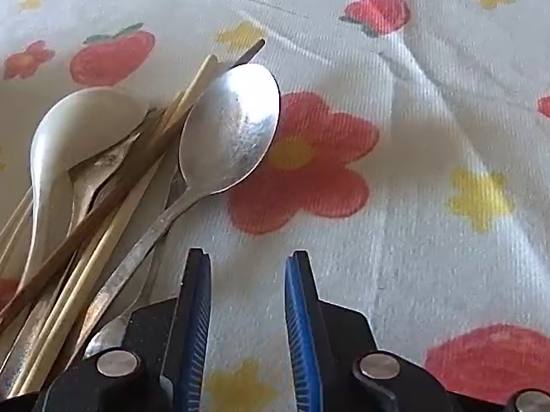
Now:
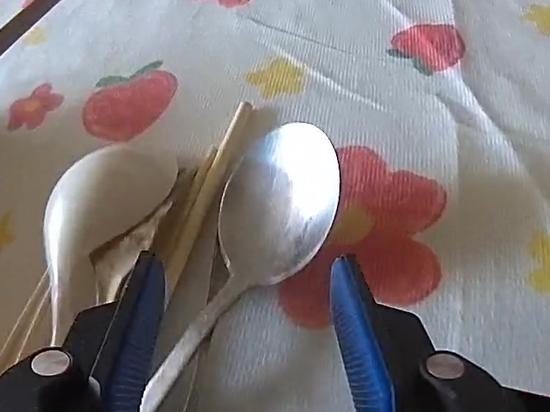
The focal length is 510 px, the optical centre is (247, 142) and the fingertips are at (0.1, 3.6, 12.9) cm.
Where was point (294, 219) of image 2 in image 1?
[241, 142]
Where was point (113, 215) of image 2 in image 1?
[90, 141]
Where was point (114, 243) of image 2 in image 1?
[89, 162]
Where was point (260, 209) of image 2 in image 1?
[214, 135]
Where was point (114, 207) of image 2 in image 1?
[91, 135]
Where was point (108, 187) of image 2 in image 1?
[87, 119]
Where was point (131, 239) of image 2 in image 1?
[105, 160]
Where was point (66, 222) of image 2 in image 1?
[49, 148]
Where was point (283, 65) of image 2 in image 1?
[248, 27]
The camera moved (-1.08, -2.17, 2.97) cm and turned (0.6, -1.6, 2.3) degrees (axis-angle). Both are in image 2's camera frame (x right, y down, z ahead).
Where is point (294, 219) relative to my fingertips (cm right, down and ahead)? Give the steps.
Same point in image 1: (241, 142)
Lens distortion: small
Without the rotation = (241, 142) rotated by (-0.6, 1.6, -2.3) degrees = (255, 147)
Shift in y = 147 - 219 = -72 px
Pixels from centre = 147 - 142 = 5 px
Depth = (focal length · move down - pixels from centre · move ahead) / shift = (510 · (-2.17) - 5 · 2.97) / (-72) = (-1106.7 - 14.85) / (-72) = -1121.55 / (-72) = 15.6 cm
Right of the camera = (x - centre x) · depth / focal length = (294 - 247) · 15.6 / 510 = 1.4 cm
Down from the camera = (y - centre y) · depth / focal length = (219 - 142) · 15.6 / 510 = 2.4 cm
From the fingertips = (right, down, depth) - fingertips = (1.4, 2.4, 15.6) - (0.1, 3.6, 12.9) = (1.3, -1.2, 2.7) cm
Is that point where the fingertips would close? no
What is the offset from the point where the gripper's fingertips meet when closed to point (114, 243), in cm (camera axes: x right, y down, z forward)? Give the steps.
Same point in image 1: (89, 162)
Lens distortion: small
Without the rotation = (89, 162) rotated by (-0.6, 1.6, -2.3) degrees = (105, 173)
Shift in y = 173 - 243 = -70 px
Pixels from centre = 173 - 142 = 31 px
Depth = (focal length · move down - pixels from centre · move ahead) / shift = (510 · (-2.17) - 31 · 2.97) / (-70) = (-1106.7 - 92.07) / (-70) = -1198.77 / (-70) = 17.1 cm
Right of the camera ≈ -4.7 cm
Down from the camera ≈ 3.5 cm
From the fingertips = (right, down, depth) - fingertips = (-4.7, 3.5, 17.1) - (0.1, 3.6, 12.9) = (-4.8, -0.1, 4.2) cm
Is that point where the fingertips would close? no
